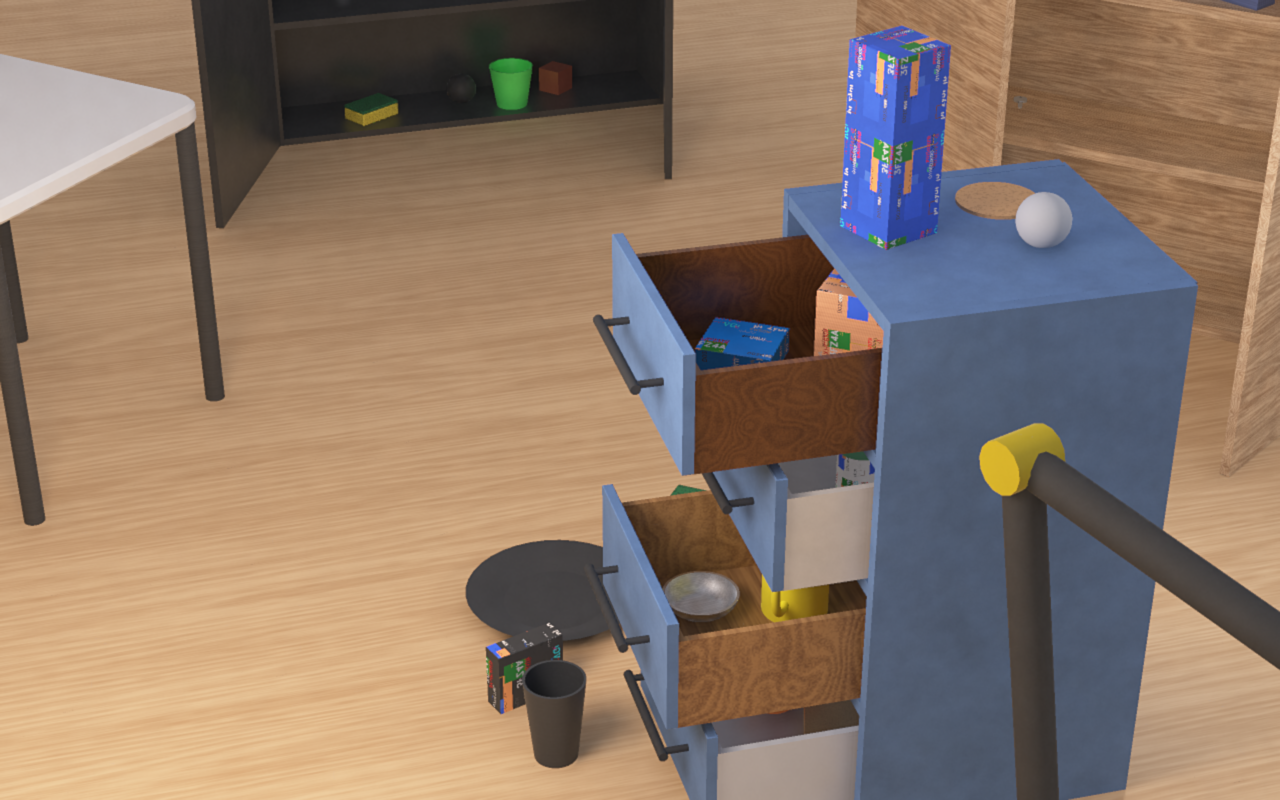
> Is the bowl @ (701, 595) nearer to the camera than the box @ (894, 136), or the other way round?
The box.
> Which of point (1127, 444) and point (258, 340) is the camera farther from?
Point (258, 340).
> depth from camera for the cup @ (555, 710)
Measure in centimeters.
Approx. 232 centimetres.
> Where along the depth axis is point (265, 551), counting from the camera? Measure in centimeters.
Approx. 276 centimetres.
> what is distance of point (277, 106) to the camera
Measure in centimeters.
Approx. 390 centimetres.
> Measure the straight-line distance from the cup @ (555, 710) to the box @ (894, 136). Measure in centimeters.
Approx. 74 centimetres.
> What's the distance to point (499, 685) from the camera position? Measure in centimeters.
Approx. 244 centimetres.
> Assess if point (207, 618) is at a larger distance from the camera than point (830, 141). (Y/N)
N.
